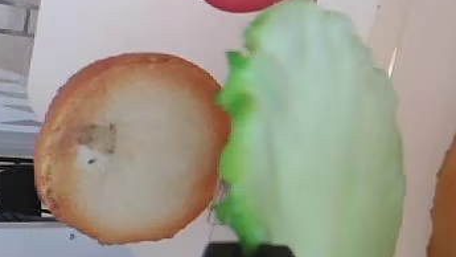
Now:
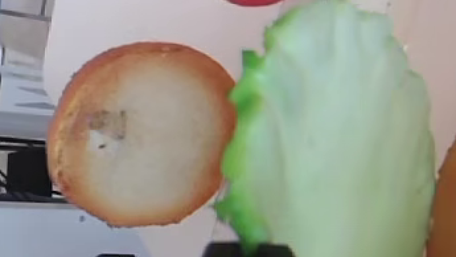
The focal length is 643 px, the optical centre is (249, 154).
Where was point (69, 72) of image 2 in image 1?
[55, 86]
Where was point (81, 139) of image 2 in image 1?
[69, 155]
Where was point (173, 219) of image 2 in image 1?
[166, 234]
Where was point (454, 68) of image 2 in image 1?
[447, 69]
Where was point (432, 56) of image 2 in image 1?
[425, 58]
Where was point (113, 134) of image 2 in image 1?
[102, 148]
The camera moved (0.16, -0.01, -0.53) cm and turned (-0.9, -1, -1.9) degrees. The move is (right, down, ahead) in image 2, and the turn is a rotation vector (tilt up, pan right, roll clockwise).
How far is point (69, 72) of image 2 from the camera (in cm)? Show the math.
In image 1: (55, 86)
Lens distortion: small
Corrected for the turn = (55, 86) rotated by (0.9, 1, 1.9) degrees = (69, 70)
Disparity in y = 70 − 72 = -2 px, too small to triangulate
Depth ≈ 60.9 cm
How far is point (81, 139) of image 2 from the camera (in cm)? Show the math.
In image 1: (69, 155)
Lens distortion: small
Corrected for the turn = (69, 155) rotated by (0.9, 1, 1.9) degrees = (81, 139)
Disparity in x = 81 − 81 = 0 px, too small to triangulate
Depth ≈ 28.9 cm
